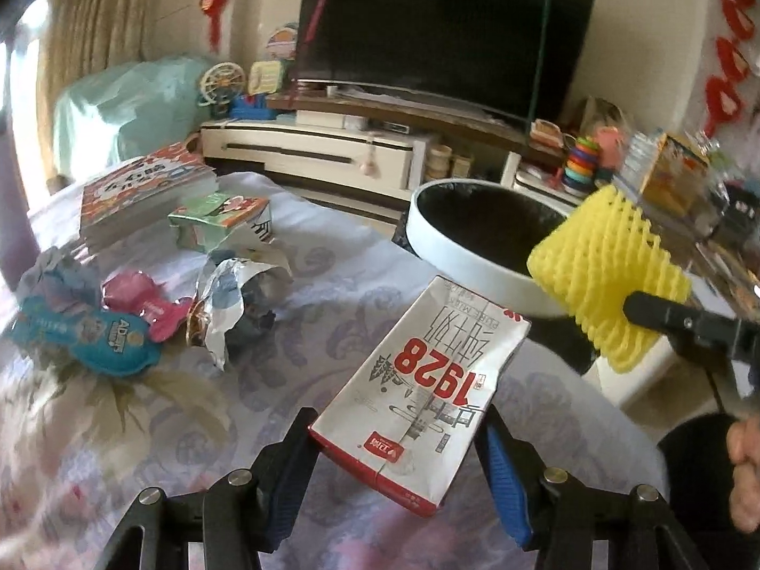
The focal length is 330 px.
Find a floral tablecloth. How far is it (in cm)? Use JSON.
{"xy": [127, 444], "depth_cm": 11.4}
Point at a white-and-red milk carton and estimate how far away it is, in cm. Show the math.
Pixel: (421, 390)
Edge pixels: (367, 358), (480, 422)
Size in pixels = √((480 - 367)² + (422 - 358)²) = 130 px
Actual size ≈ 4.5 cm
Distance = focal length × actual size / size in pixels = 330 × 4.5 / 130 = 11.4 cm
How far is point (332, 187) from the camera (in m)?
1.29
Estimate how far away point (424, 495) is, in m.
0.09
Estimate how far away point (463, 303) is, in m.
0.13
